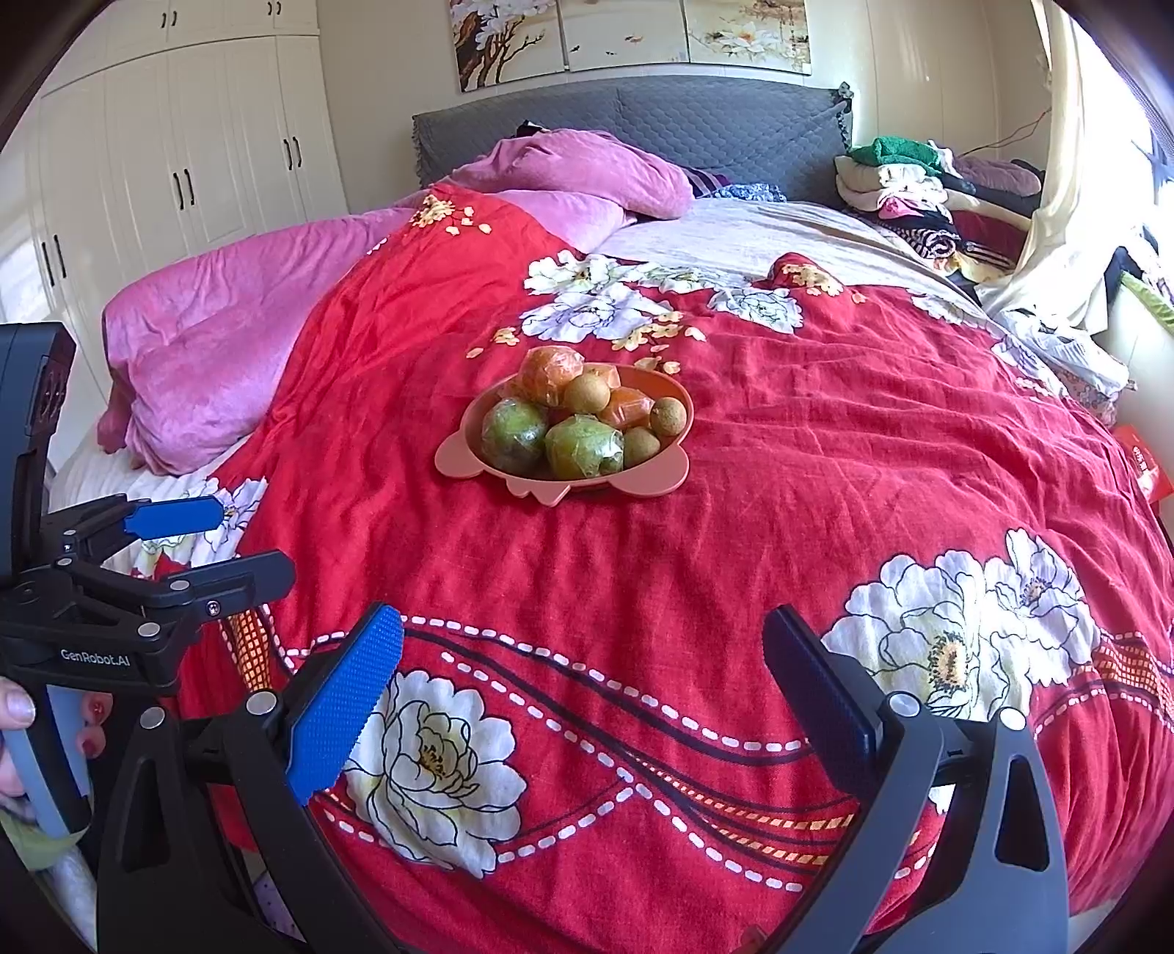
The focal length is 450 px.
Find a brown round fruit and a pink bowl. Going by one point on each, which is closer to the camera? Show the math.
Brown round fruit: pixel (588, 392), depth ≈ 26.6 cm
Pink bowl: pixel (654, 478), depth ≈ 24.0 cm
Comparison: 24.0 < 26.6
Closer to the camera: pink bowl
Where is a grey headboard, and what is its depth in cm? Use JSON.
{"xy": [752, 130], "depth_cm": 139.5}
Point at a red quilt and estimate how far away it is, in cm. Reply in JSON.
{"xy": [585, 763], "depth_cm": 14.5}
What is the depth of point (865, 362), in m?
0.307
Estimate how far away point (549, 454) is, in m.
0.262
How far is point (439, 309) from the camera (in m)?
0.473
